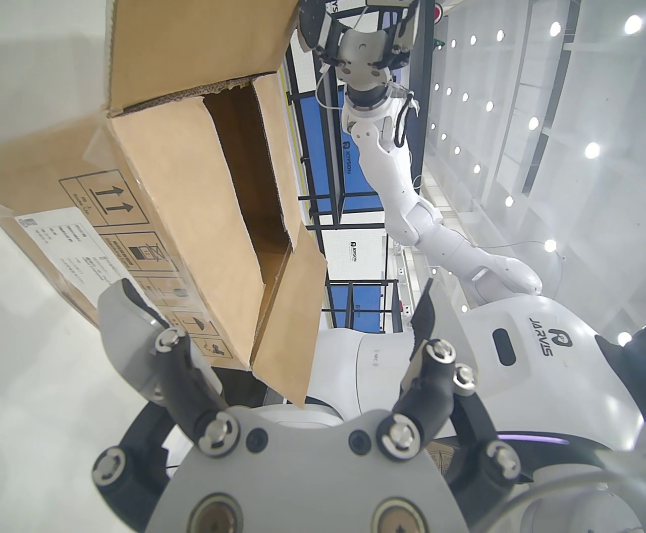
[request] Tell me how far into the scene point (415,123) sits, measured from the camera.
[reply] Roughly 88.6 centimeters from the viewpoint.
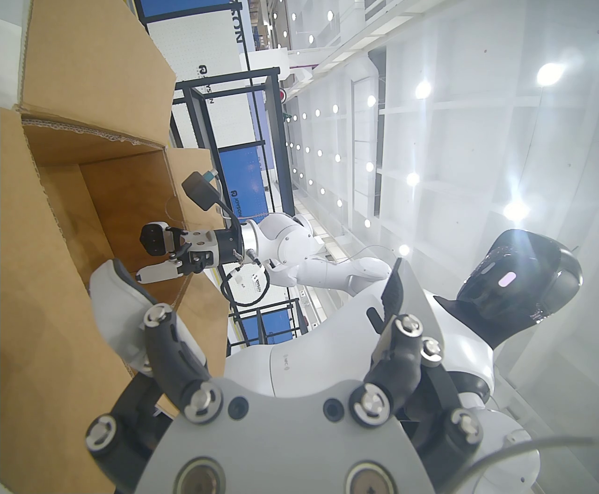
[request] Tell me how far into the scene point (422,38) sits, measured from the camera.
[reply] Roughly 408.9 centimeters from the viewpoint.
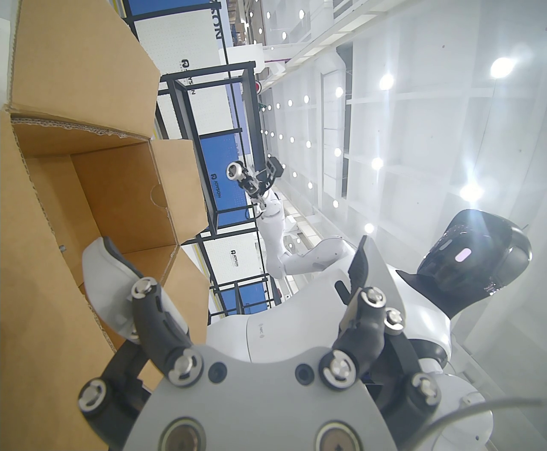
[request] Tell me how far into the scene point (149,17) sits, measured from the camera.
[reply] Roughly 200.2 centimeters from the viewpoint.
